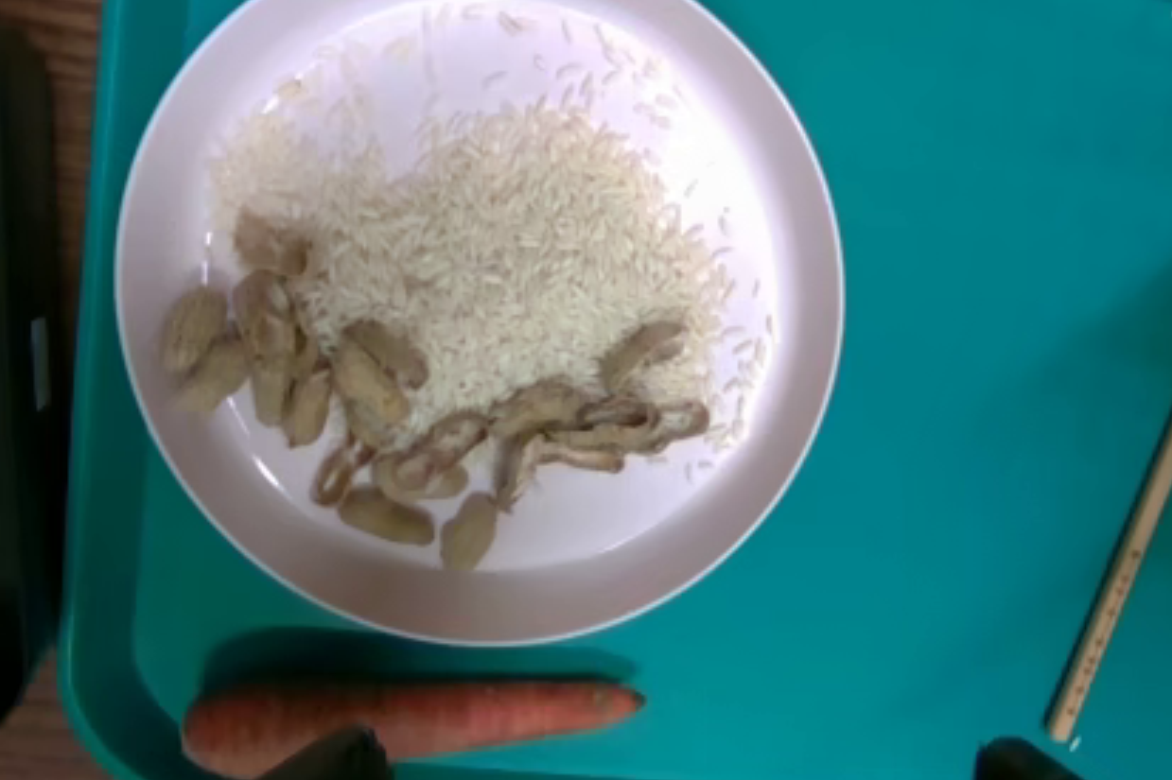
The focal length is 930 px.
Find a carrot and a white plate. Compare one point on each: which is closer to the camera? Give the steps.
Carrot: at (256, 724), depth ≈ 25.4 cm
White plate: at (381, 24), depth ≈ 23.1 cm
Compare the depths: 23.1 < 25.4
Closer: white plate
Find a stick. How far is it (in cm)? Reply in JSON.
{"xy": [1130, 548], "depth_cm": 31.1}
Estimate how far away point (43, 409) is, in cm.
22.9
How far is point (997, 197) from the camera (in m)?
0.279
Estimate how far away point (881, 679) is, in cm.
31.0
